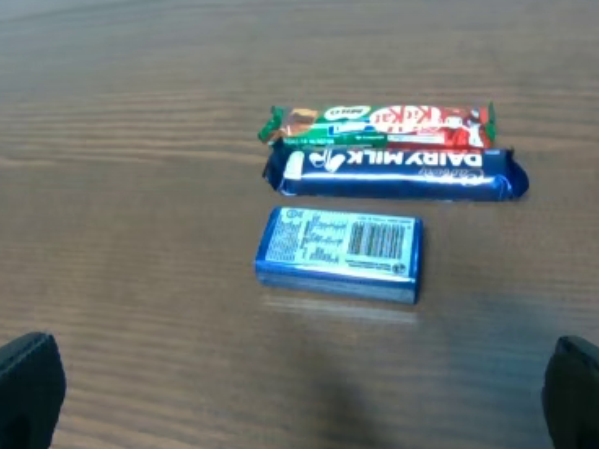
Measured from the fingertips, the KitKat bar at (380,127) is 0.231 metres away.
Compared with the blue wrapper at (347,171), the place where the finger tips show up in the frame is lower.
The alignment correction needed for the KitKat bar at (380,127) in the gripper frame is 0.048 metres right and 0.039 metres down.
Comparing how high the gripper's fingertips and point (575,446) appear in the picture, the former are higher.
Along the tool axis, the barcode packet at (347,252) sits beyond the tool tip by 0.137 metres.
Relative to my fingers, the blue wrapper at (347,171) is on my right.
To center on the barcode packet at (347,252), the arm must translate right.
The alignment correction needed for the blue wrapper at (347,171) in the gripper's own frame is 0.027 metres right and 0.055 metres down.
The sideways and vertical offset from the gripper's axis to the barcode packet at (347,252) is 0.023 metres right and 0.069 metres down.
